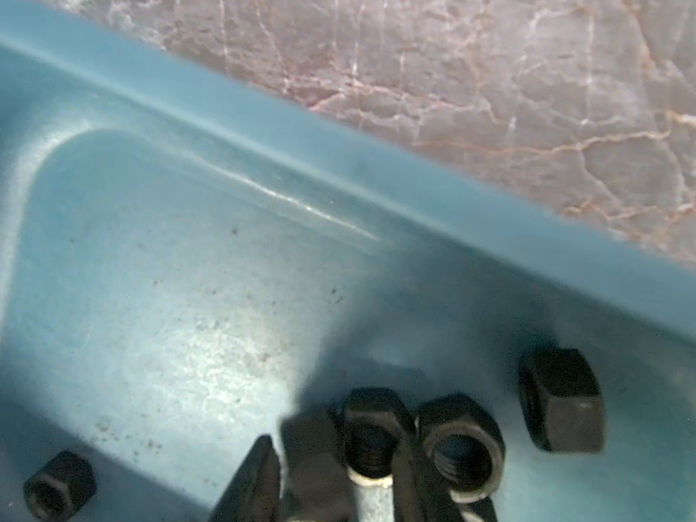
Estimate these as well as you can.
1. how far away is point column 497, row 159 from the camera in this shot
roughly 9.5 cm
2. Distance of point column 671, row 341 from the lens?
roughly 9.8 cm
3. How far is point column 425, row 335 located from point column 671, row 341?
roughly 5.9 cm
